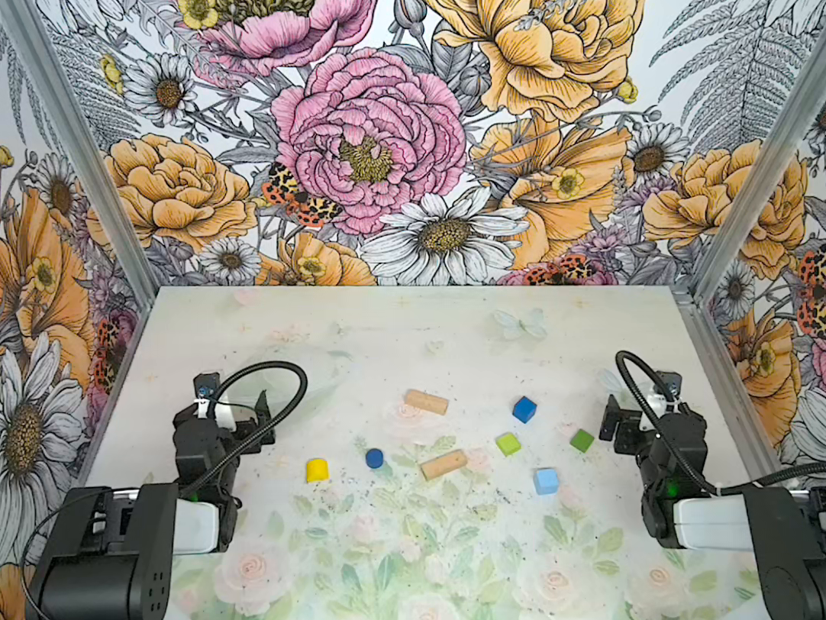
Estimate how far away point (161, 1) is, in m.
0.83
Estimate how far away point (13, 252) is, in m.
0.83
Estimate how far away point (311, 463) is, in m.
0.97
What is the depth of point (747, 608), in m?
0.57
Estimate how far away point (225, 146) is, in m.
1.01
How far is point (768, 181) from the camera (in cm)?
104.3
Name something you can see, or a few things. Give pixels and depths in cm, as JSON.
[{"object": "yellow wooden block", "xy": [317, 469], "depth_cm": 96.0}, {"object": "dark green wooden cube", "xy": [582, 439], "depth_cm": 100.9}]
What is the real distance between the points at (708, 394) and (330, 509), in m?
0.72
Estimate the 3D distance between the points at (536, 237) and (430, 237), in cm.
21.4
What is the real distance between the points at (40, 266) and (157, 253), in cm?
30.7
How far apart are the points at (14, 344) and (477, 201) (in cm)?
79.7
